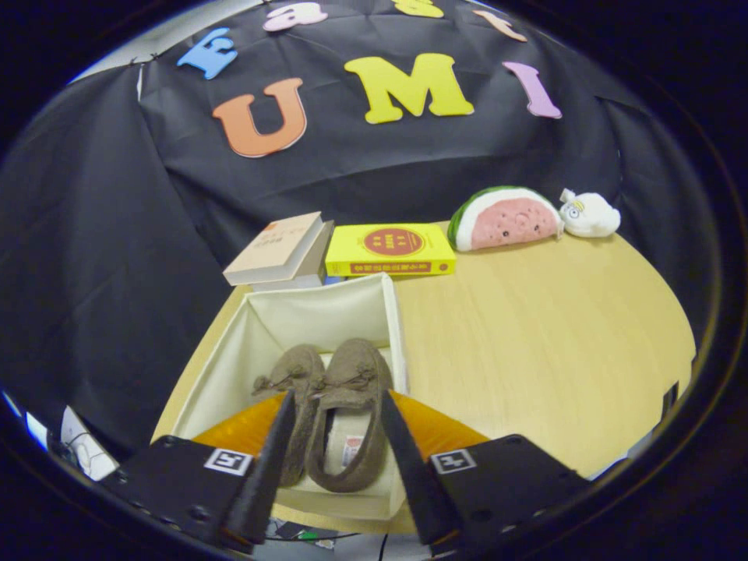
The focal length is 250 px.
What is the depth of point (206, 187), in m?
0.773
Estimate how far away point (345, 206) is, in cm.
82.6
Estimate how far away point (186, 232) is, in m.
0.827
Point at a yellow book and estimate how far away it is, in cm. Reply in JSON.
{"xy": [373, 248], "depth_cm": 54.0}
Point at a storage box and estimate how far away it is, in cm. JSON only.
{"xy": [328, 314], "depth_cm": 31.3}
